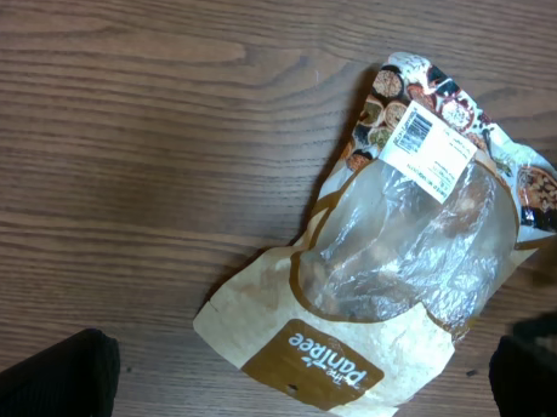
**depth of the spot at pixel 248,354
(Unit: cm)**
24.7

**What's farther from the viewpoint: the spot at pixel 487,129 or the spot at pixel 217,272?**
spot at pixel 217,272

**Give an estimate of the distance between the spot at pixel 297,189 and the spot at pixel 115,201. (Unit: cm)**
11.7

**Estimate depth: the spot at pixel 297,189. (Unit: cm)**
26.2

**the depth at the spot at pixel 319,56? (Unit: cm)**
25.7

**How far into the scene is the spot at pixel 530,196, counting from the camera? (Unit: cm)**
22.9

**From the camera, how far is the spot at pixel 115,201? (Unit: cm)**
25.9

